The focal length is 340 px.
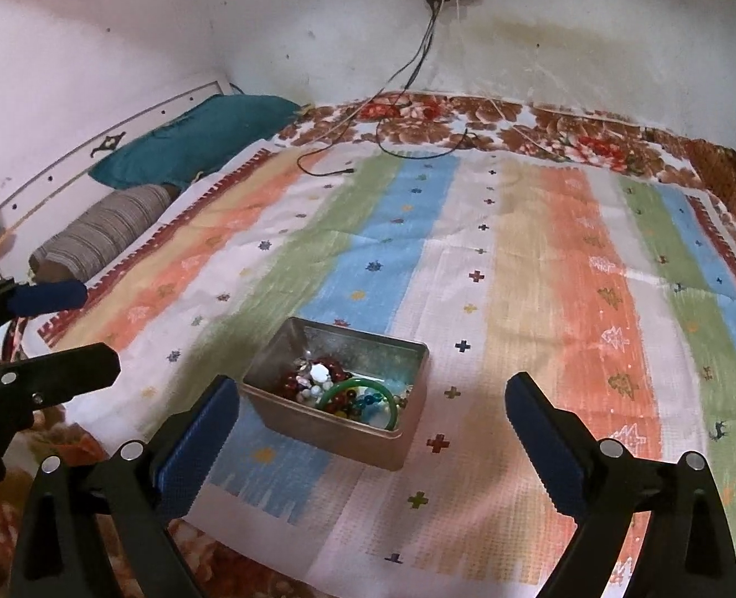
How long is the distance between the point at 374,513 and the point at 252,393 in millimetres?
139

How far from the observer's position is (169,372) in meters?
0.36

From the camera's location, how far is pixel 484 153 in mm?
734

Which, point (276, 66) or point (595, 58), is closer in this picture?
point (595, 58)

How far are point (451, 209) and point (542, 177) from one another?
0.26 m

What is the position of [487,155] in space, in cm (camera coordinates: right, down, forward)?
(28.2, -33.8, 72.1)

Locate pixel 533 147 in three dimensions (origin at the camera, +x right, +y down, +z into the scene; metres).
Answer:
(0.422, -0.386, 0.734)

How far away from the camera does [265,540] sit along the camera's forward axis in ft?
0.69

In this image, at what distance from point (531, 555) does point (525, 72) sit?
111.1cm

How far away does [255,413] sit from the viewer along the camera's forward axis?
1.034 feet

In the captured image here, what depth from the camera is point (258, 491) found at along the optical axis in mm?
247

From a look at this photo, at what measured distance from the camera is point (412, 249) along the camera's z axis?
1.596 ft

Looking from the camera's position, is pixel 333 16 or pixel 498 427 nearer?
pixel 498 427

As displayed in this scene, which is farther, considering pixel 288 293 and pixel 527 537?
pixel 288 293

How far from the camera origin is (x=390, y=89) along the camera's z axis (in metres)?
0.98

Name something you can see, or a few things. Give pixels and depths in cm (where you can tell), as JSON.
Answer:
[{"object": "green bangle", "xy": [360, 390]}, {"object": "open metal tin", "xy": [373, 447], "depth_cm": 24.2}]

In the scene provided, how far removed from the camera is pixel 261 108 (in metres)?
0.97

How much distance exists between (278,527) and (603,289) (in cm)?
45.9
